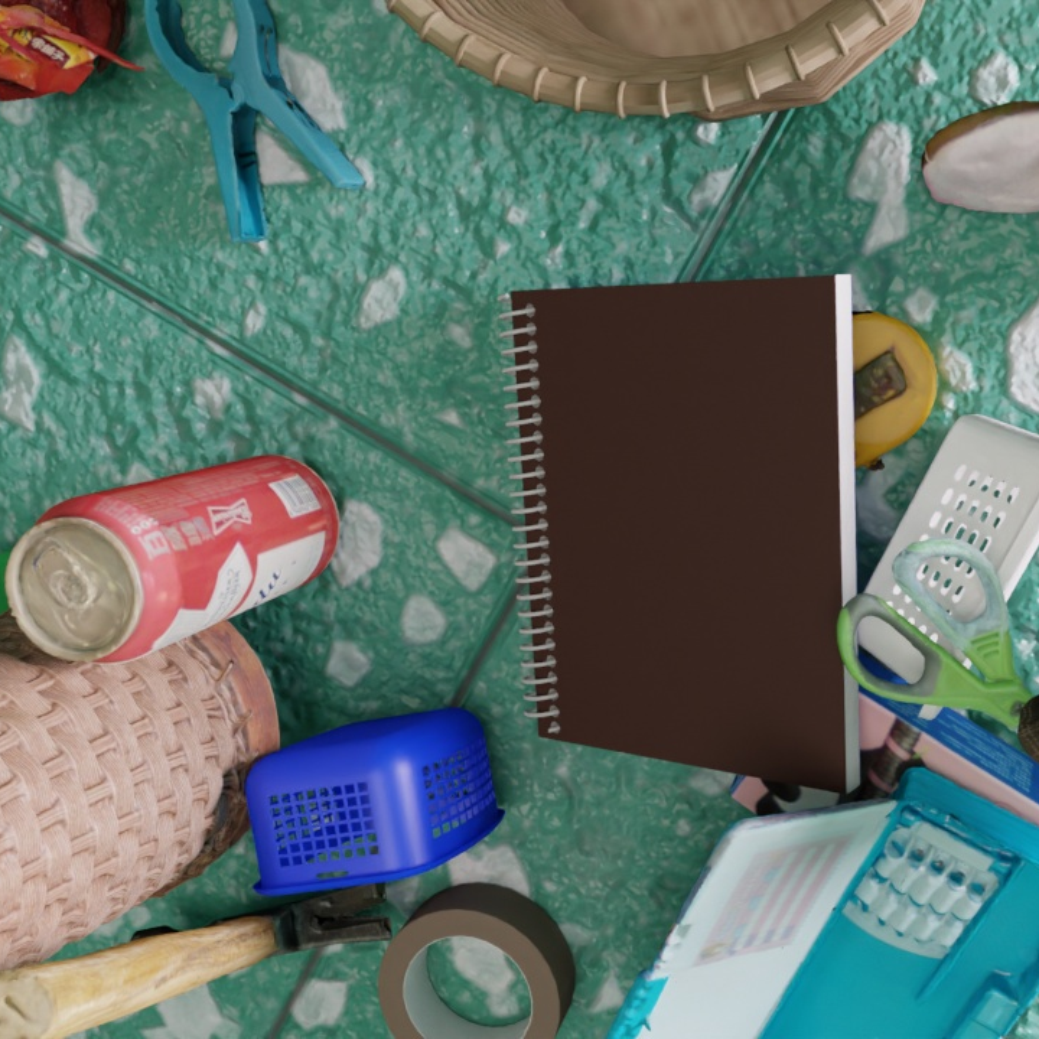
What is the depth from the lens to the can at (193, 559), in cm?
57.0
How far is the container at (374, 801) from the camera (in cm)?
60.8
